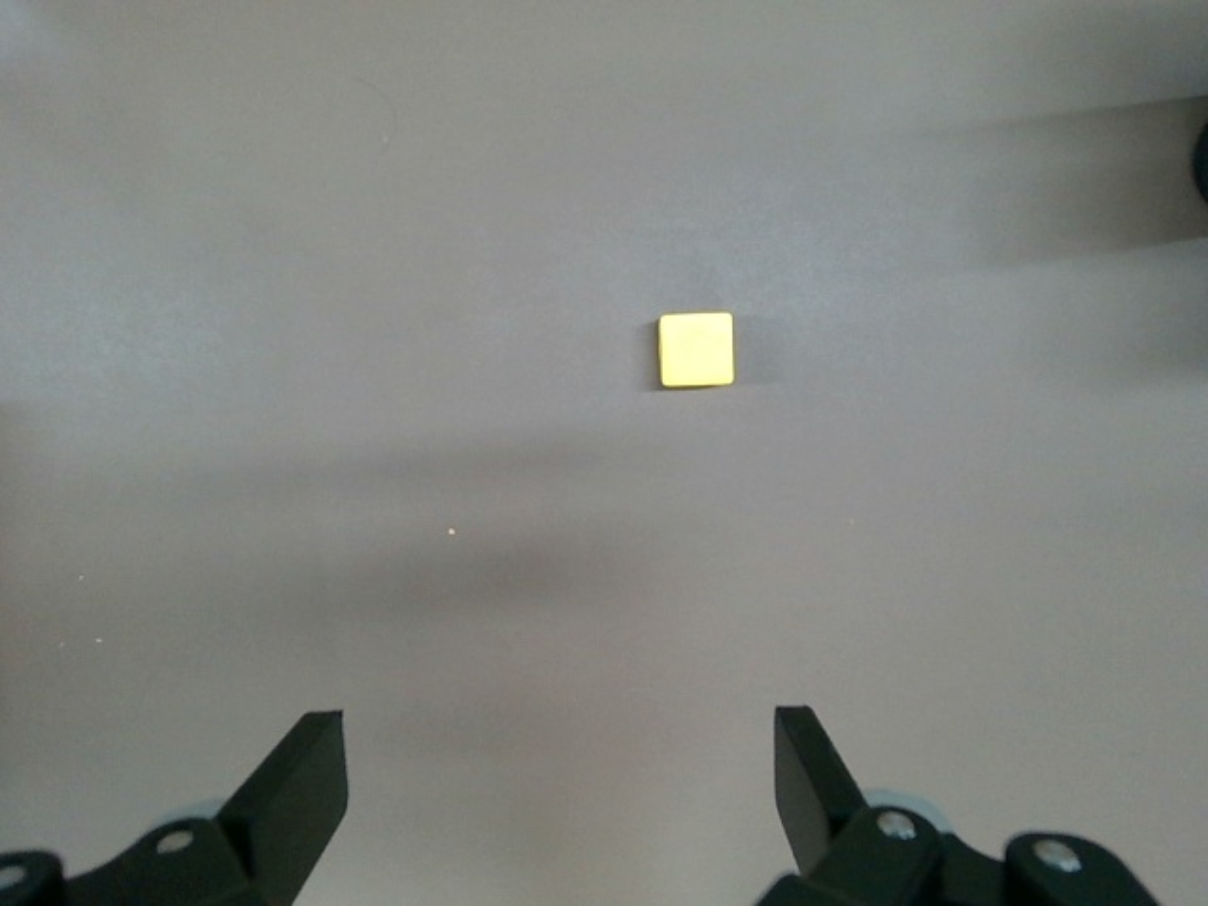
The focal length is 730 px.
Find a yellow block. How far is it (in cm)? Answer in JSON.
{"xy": [699, 338], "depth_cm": 50.3}
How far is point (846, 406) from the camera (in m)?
0.553
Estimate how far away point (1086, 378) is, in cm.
54.1
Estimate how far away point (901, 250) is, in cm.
53.5
